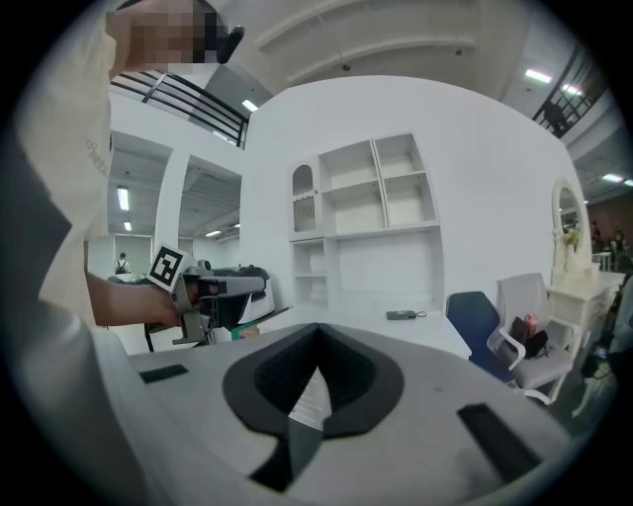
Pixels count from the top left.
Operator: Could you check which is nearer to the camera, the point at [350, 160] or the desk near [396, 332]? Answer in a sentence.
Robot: Looking at the point at [350, 160] and the desk near [396, 332], what sits nearer the lens is the desk near [396, 332].
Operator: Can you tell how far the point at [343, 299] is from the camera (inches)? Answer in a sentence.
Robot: The point at [343, 299] appears at a camera distance of 45.6 in.
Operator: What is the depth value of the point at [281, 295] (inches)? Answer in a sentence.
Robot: The camera is separated from the point at [281, 295] by 57.3 in.
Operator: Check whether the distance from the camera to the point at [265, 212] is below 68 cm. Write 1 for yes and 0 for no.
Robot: 0
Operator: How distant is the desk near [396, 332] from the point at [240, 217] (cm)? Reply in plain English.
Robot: Straight-line distance, the point at [240, 217] to the desk near [396, 332]: 205.4 cm.
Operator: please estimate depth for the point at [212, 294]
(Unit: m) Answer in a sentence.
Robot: Relative to the camera, the point at [212, 294] sits at a depth of 0.195 m.
